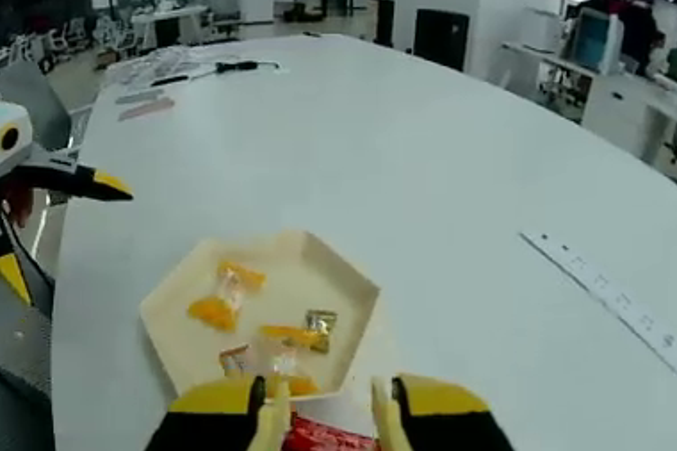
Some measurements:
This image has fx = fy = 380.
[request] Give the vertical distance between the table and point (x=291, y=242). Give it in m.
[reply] Point (x=291, y=242) is 0.023 metres above the table.
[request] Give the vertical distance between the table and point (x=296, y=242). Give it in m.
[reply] Point (x=296, y=242) is 0.022 metres above the table.
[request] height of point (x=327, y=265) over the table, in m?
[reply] Point (x=327, y=265) is 0.020 metres above the table.
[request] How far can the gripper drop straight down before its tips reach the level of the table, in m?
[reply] To bring its tips level with the table, the hand must descend 0.168 metres.
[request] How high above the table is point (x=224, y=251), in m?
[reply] Measured up from the table, point (x=224, y=251) is at 0.019 metres.
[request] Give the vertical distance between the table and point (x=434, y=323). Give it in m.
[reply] Point (x=434, y=323) is 0.000 metres above the table.
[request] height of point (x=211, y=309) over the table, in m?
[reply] Point (x=211, y=309) is 0.018 metres above the table.
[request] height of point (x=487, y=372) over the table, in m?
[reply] Measured up from the table, point (x=487, y=372) is at 0.000 metres.
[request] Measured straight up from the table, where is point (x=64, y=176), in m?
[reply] Measured up from the table, point (x=64, y=176) is at 0.125 metres.
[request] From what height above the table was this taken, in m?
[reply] The lens's height over the table is 0.287 metres.
